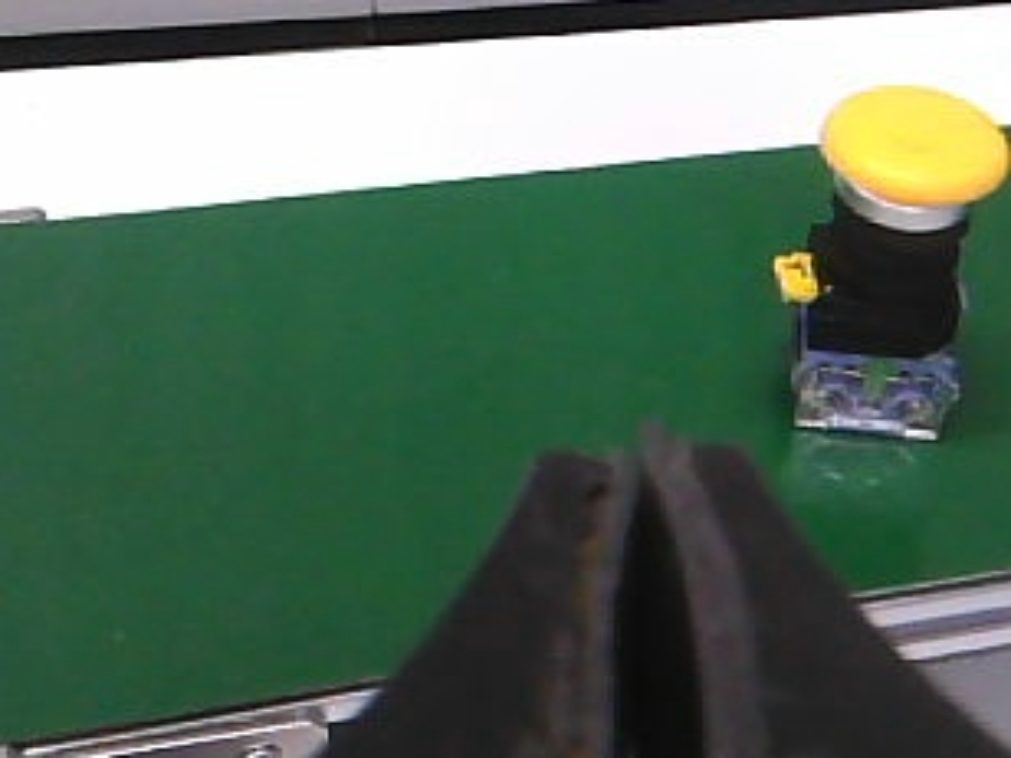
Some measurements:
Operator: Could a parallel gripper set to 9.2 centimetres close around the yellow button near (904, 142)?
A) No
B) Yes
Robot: B) Yes
